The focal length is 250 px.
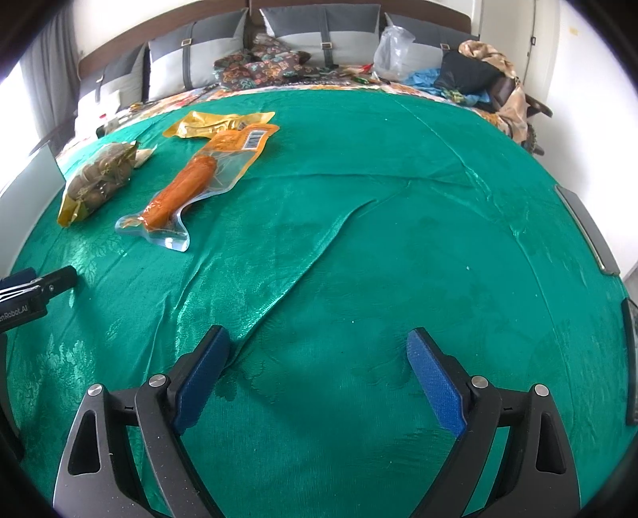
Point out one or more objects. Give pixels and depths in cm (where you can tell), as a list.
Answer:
- bag (97, 179)
- sausage pack (191, 183): 18.2 cm
- yellow pack (215, 121): 27.4 cm

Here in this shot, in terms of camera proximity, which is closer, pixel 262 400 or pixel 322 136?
pixel 262 400

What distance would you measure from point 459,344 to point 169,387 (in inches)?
5.48

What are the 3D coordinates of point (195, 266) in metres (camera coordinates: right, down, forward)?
(-0.079, 0.002, 0.149)

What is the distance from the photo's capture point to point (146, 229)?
0.157m

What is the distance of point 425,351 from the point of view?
0.091 metres

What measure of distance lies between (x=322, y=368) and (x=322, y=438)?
35 mm

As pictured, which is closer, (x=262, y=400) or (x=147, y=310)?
(x=262, y=400)

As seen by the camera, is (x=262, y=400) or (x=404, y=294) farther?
(x=404, y=294)

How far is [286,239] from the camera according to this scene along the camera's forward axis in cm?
16.1

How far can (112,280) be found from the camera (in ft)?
0.463

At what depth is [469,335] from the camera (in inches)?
4.60

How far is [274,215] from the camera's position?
0.176m

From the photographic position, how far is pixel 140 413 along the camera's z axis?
4.9cm

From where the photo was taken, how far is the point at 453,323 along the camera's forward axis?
12.2 cm

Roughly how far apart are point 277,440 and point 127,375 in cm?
9.5

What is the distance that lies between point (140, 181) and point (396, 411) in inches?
12.53

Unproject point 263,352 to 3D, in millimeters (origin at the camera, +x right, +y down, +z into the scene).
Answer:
(-26, 45, 116)
